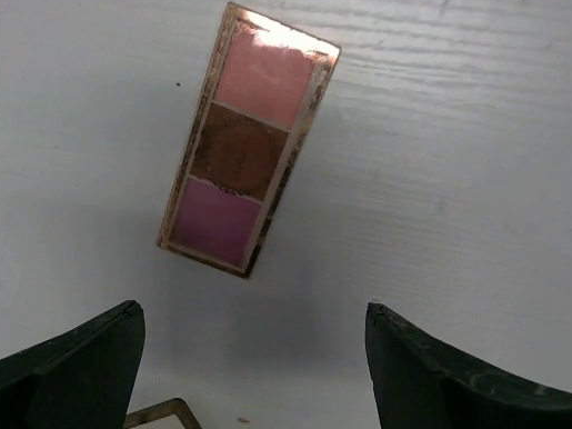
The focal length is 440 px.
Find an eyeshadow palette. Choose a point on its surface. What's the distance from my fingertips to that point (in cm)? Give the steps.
Where the fingertips would meet: at (252, 313), depth ~ 14.9 cm
Eyeshadow palette: at (270, 70), depth ~ 17.3 cm
Ahead = object depth - fingertip depth = 17.3 - 14.9 = 2.4 cm
Right of the fingertips ~ 0.6 cm
Down from the fingertips ~ -9.4 cm
Distance = sqrt(ahead**2 + right**2 + down**2) = sqrt(2.4**2 + 0.6**2 + (-9.4)**2) = 9.7 cm
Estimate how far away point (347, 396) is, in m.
0.228
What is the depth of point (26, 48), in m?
0.178
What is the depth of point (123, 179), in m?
0.195
